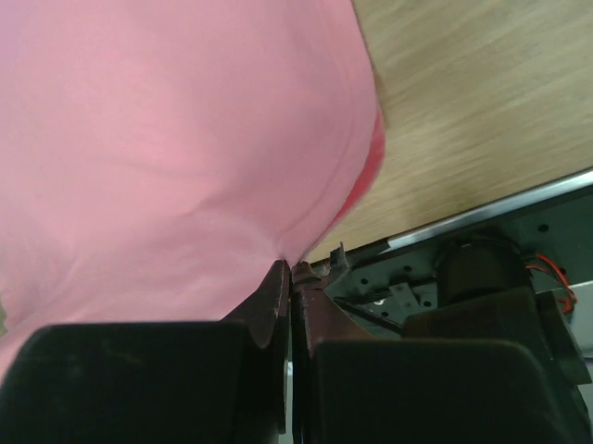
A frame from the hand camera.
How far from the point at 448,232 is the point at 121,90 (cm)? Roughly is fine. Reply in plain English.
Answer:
It comes to 29cm.
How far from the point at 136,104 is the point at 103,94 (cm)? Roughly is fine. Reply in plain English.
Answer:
It comes to 3cm.
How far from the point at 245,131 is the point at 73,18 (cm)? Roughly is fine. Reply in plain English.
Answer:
It comes to 16cm.
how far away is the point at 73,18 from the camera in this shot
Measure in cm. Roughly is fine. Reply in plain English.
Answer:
28cm from the camera.
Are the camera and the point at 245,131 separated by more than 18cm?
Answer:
Yep.
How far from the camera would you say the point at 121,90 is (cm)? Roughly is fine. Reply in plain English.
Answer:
29cm, roughly.
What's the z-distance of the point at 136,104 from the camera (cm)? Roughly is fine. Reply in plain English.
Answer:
It's roughly 30cm from the lens.
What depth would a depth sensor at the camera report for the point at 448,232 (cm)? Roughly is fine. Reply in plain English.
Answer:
The depth is 28cm.
